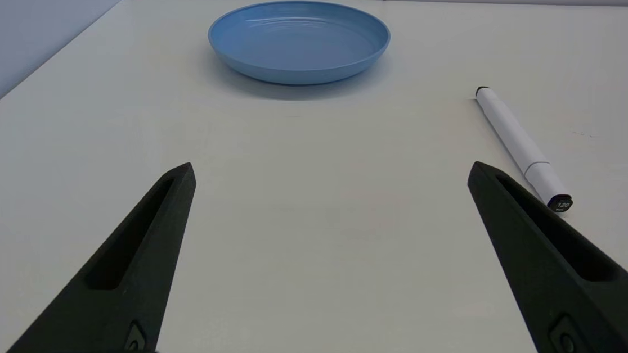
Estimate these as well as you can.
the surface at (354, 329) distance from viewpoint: 18.2 centimeters.
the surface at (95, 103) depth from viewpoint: 34.5 centimeters.
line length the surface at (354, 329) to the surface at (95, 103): 31.8 centimeters.
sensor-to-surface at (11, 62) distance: 37.4 centimeters.
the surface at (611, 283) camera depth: 7.2 centimeters.
